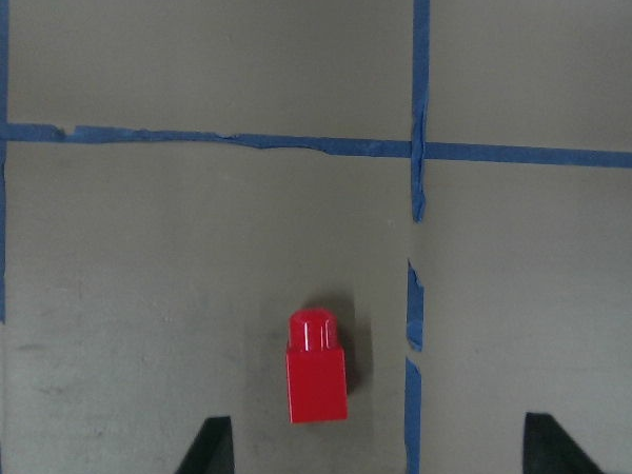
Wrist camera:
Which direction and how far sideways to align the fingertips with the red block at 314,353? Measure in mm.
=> Left: 25 millimeters.
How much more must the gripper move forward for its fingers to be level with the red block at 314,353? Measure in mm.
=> ~96 millimeters.
